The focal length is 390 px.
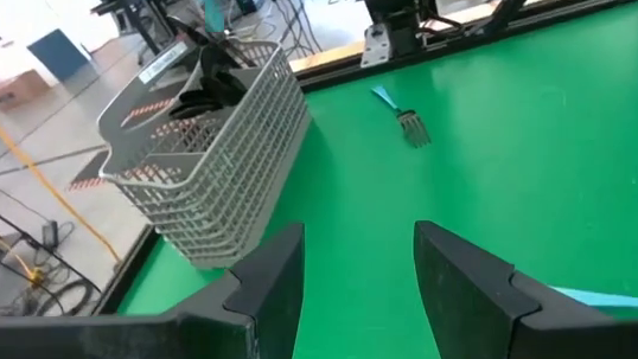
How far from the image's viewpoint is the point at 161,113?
457mm

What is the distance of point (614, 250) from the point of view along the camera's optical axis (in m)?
0.294

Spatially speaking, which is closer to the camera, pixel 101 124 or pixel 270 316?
pixel 270 316

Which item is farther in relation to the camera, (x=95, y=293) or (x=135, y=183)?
(x=95, y=293)

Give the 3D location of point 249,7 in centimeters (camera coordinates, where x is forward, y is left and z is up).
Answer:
(436.0, 78.7, 196.1)

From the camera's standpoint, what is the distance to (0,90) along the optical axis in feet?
16.446

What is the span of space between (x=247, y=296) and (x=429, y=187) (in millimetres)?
382

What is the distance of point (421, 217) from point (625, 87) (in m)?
0.278

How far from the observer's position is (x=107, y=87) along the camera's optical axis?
4.938 metres

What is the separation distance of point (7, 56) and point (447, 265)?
6462 millimetres

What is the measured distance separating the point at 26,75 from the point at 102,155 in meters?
2.873

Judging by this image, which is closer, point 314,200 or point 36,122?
point 314,200

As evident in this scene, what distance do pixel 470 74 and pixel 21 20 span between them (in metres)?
6.136

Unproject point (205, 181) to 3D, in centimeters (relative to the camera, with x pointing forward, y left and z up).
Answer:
(39.2, 11.4, -0.2)

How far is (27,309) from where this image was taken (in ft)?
6.867

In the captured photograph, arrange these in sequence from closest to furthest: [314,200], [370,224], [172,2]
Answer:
1. [370,224]
2. [314,200]
3. [172,2]

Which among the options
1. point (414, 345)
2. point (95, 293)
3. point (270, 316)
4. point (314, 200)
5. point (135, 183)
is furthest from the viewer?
point (95, 293)

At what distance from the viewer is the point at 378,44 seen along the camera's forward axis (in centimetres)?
70.5

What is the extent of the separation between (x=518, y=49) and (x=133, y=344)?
63.8cm

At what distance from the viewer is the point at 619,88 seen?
41.6 cm

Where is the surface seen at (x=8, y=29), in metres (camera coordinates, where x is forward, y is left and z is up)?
(4.849, 3.865, 1.882)

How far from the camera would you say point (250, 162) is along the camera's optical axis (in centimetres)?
46.4

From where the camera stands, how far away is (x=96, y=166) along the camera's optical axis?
324.5 cm
